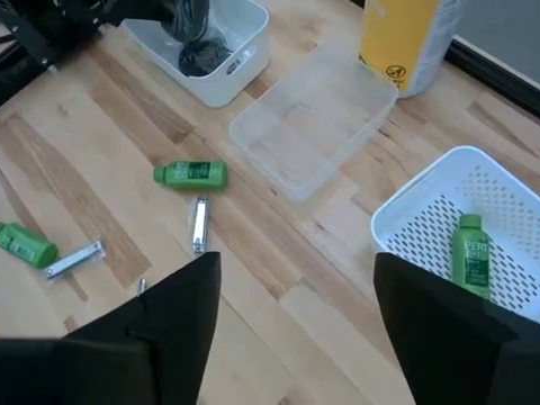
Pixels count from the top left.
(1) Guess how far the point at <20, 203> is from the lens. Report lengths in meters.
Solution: 0.530 m
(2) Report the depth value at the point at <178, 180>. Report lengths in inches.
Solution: 19.0 in
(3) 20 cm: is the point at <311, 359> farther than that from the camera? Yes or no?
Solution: Yes
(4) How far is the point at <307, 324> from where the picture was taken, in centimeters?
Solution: 42.5 cm
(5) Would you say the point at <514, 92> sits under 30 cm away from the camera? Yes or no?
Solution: No
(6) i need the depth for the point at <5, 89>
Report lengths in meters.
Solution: 0.589 m
